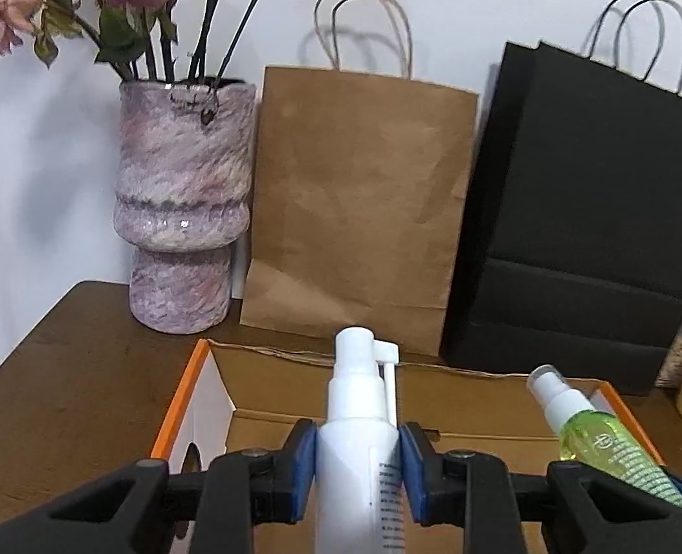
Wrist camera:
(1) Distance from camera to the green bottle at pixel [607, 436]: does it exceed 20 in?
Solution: No.
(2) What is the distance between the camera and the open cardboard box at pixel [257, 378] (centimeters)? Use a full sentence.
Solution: In camera coordinates, the open cardboard box at pixel [257, 378] has a depth of 35.3 cm.
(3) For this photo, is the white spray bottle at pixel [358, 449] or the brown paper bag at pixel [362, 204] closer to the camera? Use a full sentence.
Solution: Measured from the camera, the closer of the white spray bottle at pixel [358, 449] and the brown paper bag at pixel [362, 204] is the white spray bottle.
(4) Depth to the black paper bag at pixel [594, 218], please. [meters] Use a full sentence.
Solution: The estimated depth of the black paper bag at pixel [594, 218] from the camera is 0.400 m.
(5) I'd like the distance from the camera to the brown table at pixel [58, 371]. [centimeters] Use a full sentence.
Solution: The z-distance from the camera to the brown table at pixel [58, 371] is 37.6 cm.
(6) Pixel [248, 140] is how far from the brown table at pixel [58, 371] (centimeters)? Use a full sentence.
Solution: The brown table at pixel [58, 371] and pixel [248, 140] sit about 27.1 cm from each other.
